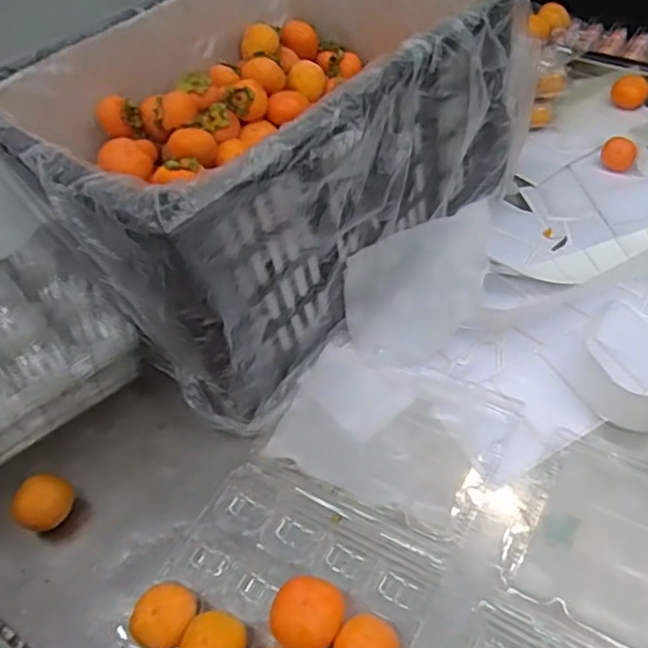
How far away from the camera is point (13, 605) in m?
0.59

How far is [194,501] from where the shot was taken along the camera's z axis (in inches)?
24.79

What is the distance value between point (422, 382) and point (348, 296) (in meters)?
0.13

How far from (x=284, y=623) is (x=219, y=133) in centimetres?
51.6

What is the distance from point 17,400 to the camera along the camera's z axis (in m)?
0.60

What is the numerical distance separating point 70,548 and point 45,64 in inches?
19.13

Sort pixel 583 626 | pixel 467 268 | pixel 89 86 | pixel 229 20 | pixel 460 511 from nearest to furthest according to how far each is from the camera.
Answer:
pixel 583 626, pixel 460 511, pixel 467 268, pixel 89 86, pixel 229 20

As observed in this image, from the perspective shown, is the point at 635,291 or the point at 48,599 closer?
the point at 48,599

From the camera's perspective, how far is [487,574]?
52.1cm

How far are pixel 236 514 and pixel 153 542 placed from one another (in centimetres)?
8.3

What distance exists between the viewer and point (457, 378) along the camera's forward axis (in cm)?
65.5

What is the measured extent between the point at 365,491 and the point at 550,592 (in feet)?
0.61

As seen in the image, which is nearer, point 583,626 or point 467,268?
point 583,626

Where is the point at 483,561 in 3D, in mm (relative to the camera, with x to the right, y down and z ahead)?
(140, 207, 531)

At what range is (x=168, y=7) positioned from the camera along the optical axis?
74.7cm

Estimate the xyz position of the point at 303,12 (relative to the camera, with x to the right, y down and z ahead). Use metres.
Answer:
(-0.026, -0.431, 0.872)

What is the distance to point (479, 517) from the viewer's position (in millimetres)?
558

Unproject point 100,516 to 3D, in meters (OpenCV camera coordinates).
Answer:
(-0.214, 0.189, 0.645)

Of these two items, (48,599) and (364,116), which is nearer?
(364,116)

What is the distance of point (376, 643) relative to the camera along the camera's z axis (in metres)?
0.48

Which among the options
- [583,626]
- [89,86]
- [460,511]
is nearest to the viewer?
[583,626]

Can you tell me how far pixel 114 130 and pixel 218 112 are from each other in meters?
0.12

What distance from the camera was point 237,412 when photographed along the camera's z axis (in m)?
0.62
